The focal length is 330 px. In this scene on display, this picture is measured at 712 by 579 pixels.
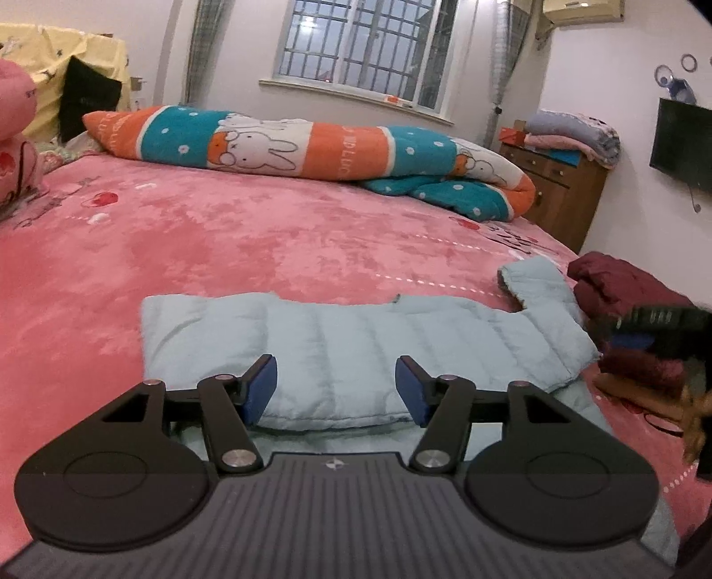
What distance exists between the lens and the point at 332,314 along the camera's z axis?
0.917ft

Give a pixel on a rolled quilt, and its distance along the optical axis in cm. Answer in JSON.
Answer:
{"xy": [311, 151], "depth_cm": 84.4}

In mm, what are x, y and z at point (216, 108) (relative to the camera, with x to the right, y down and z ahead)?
(-895, -1260, 2055)

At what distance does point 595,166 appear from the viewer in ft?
4.53

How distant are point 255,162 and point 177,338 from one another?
70.6 cm

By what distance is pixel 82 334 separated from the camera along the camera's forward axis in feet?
0.82

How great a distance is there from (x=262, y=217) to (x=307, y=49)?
7.388ft

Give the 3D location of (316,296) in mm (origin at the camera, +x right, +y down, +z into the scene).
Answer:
(-28, 19, 404)

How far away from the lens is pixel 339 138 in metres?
0.87

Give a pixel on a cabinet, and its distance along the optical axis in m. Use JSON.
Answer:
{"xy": [560, 187], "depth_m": 1.549}

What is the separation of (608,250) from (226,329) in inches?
80.96

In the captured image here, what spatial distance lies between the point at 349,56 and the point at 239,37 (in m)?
0.87

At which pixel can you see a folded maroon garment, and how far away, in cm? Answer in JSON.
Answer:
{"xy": [623, 289], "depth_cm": 31.3}

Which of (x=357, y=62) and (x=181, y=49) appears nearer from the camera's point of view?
(x=181, y=49)

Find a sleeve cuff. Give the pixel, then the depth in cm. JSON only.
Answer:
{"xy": [529, 276], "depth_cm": 46.2}

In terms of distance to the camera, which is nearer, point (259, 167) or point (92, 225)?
point (92, 225)

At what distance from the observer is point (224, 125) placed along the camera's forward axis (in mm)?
830

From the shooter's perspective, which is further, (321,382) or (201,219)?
(201,219)

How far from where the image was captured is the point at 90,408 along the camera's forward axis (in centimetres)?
18.7

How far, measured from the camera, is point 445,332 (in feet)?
0.96

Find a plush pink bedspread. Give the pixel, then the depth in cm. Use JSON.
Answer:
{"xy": [222, 240], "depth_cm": 48.1}

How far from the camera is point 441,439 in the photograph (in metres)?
0.07
